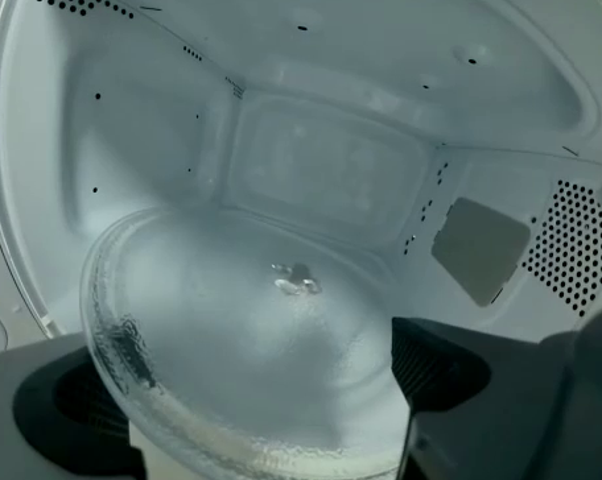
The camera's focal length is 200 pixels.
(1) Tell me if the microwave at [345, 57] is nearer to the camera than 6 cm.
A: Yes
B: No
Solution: B
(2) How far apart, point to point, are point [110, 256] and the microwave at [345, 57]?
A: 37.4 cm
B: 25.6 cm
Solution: B
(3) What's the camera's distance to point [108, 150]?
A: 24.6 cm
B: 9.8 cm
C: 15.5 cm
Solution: B
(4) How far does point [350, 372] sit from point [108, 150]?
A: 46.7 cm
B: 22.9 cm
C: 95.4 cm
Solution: B
